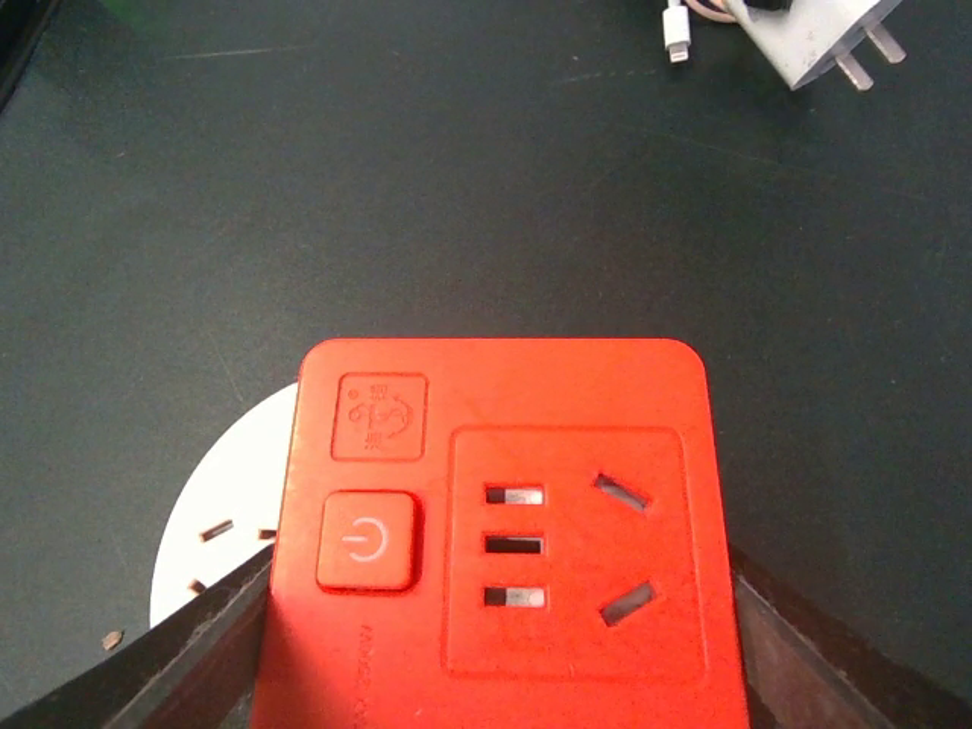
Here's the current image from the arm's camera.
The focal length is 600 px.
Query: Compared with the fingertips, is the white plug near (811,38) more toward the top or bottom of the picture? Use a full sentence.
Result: The white plug near (811,38) is nearer the top of the picture than the fingertips.
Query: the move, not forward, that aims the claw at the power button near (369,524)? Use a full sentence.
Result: Centering the claw on the power button near (369,524) means moving it 16 mm to the left and 21 mm up.
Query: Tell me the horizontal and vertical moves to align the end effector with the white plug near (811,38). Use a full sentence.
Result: Lining the jaws up with the white plug near (811,38) requires a translation of 99 mm to the right and 84 mm up.
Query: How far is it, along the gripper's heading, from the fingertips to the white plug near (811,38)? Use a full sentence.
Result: For the fingertips to be even with the white plug near (811,38), the arm must advance 143 mm.
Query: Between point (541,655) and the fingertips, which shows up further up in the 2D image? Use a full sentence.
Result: In the 2D image, the fingertips appear further up.
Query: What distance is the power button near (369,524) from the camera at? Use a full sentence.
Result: Along the camera's viewing axis, the power button near (369,524) is 75 mm out.
